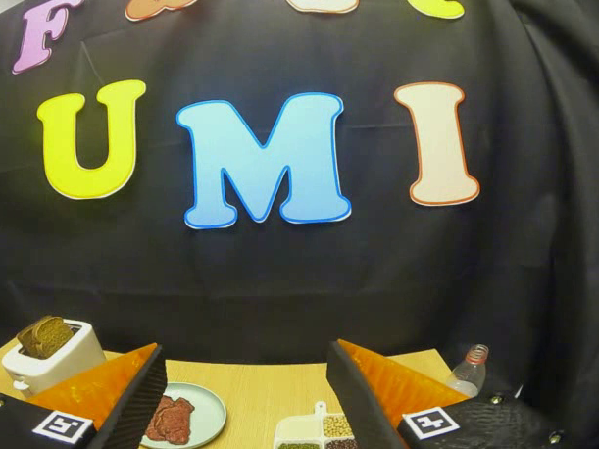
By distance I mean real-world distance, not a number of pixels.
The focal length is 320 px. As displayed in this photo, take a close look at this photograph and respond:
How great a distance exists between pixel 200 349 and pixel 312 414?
1.078ft

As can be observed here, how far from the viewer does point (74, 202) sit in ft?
2.000

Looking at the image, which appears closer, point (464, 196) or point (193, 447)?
point (193, 447)

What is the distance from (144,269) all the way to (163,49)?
59.3cm

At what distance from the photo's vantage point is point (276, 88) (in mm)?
613

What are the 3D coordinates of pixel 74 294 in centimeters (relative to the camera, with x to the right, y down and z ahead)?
(-56.0, 21.2, 63.7)

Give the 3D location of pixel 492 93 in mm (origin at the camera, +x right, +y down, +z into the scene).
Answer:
(512, -361, 628)

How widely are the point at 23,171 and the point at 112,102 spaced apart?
33.7 cm

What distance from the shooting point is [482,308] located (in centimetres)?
67.1

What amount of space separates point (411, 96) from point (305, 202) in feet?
1.182

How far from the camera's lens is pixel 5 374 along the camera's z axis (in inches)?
16.78

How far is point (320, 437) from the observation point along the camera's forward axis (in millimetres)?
419

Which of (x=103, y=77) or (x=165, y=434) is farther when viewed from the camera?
(x=103, y=77)

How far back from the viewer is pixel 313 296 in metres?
0.659

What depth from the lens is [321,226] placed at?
64.3 cm

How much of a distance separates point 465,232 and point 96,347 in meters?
0.856

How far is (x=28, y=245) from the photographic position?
0.610 meters

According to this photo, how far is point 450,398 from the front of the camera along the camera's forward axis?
3.41 inches

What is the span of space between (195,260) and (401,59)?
704mm

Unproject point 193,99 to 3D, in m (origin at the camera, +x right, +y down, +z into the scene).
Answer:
(-0.220, -0.308, 0.605)
